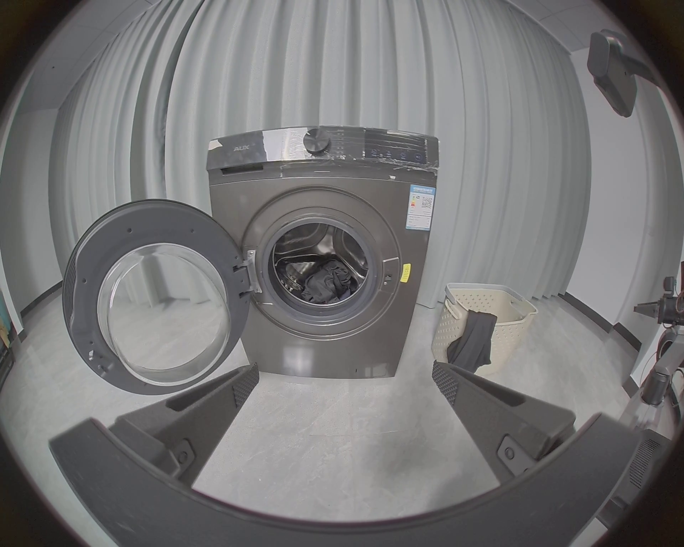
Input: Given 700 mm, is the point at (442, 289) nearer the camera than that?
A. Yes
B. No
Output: B
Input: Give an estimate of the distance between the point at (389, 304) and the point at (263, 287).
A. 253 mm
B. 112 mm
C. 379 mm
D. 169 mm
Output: C
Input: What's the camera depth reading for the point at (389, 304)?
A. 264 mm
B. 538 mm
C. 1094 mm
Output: B
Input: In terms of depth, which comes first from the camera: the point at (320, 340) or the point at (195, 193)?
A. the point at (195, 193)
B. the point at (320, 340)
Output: B
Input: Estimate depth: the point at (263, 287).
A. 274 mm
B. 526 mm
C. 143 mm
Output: B
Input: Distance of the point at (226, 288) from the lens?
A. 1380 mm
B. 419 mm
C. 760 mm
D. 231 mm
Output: B
